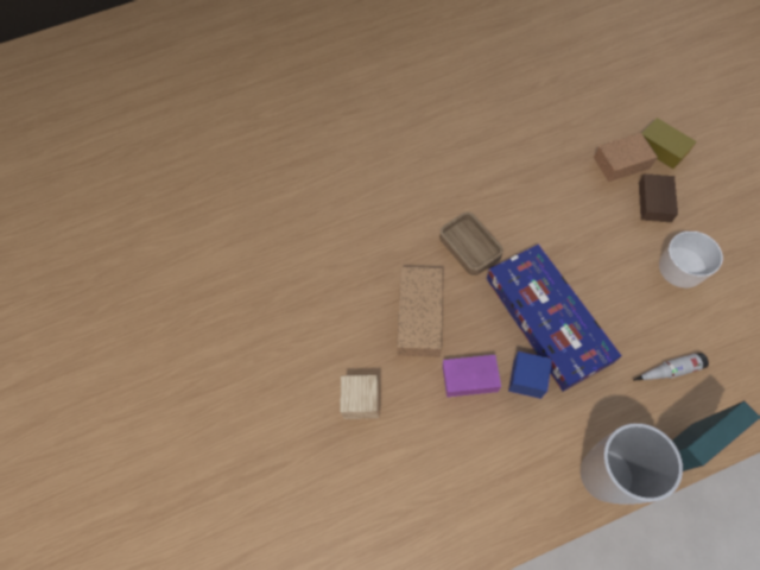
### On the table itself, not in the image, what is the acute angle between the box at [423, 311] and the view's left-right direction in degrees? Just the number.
86

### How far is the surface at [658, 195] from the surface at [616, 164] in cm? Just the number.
7

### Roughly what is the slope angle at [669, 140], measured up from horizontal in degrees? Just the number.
0

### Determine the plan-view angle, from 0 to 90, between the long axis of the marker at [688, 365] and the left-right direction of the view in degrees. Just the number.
15

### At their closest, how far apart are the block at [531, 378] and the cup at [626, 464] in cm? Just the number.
7

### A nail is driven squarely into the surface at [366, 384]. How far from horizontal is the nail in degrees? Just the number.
90

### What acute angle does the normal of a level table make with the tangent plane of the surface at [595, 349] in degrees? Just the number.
90

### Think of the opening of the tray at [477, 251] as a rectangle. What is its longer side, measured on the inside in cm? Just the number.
7

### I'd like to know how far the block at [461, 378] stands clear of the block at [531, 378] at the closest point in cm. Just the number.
1

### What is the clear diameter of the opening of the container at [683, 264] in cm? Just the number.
6

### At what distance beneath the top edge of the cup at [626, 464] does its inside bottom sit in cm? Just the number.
10

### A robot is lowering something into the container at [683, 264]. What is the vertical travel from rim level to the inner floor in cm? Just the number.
4

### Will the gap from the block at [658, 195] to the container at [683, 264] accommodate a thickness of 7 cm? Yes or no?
no

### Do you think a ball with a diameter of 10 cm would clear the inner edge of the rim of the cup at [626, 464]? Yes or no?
no

